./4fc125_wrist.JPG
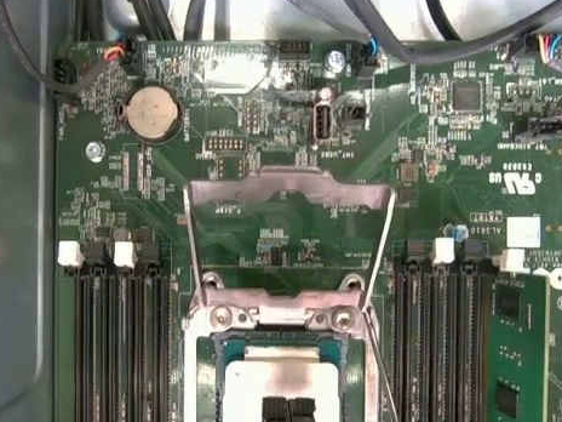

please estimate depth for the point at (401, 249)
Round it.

About 7 inches.

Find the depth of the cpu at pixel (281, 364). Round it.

About 7 inches.

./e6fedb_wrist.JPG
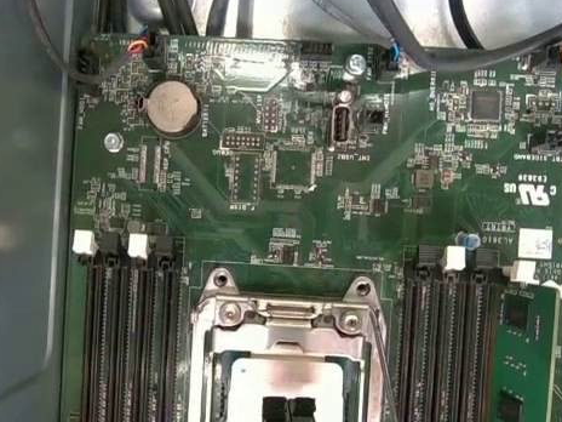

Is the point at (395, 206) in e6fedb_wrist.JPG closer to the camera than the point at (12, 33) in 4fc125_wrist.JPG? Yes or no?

No.

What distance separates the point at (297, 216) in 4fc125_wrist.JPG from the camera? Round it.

About 7 inches.

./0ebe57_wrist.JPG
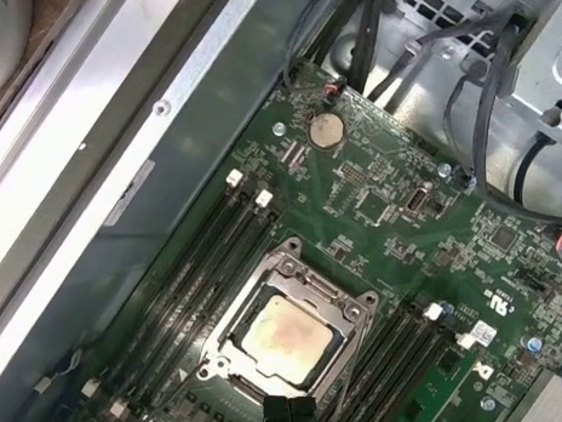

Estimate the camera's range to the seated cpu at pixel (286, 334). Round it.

About 11 inches.

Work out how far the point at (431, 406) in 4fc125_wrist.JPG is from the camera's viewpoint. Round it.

About 7 inches.

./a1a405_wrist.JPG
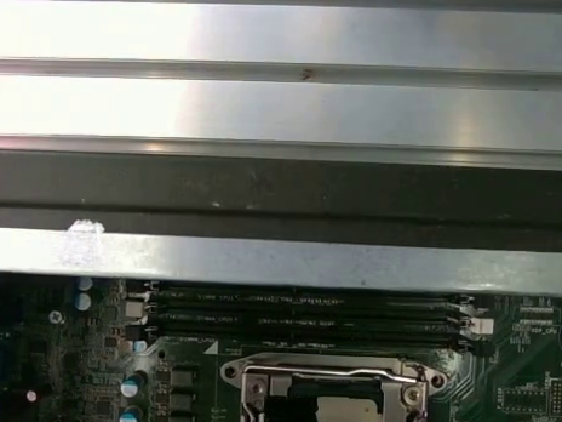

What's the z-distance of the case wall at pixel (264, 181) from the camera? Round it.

About 3 inches.

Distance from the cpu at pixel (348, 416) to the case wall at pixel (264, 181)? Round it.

About 7 inches.

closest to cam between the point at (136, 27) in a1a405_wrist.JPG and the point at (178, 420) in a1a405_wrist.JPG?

The point at (178, 420) in a1a405_wrist.JPG.

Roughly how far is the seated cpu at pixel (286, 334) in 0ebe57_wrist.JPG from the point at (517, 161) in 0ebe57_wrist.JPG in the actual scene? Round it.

About 7 inches.

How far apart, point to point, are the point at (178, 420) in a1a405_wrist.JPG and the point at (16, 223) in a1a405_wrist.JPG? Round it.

About 7 inches.

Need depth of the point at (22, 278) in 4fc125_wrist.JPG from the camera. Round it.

About 7 inches.

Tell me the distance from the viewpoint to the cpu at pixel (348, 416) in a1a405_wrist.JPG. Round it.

About 8 inches.

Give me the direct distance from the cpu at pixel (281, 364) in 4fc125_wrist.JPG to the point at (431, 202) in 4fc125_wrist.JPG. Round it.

About 3 inches.

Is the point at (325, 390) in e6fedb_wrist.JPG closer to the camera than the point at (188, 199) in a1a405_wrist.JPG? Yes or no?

No.

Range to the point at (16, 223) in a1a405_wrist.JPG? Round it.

About 3 inches.

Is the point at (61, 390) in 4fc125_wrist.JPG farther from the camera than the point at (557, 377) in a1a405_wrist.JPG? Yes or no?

No.

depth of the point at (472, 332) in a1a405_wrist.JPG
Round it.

About 8 inches.

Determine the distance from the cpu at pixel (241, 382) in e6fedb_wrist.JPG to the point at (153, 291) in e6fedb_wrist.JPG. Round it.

About 2 inches.

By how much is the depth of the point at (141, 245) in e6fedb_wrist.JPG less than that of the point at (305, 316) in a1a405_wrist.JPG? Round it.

2 inches.

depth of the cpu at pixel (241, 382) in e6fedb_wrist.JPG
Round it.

About 7 inches.

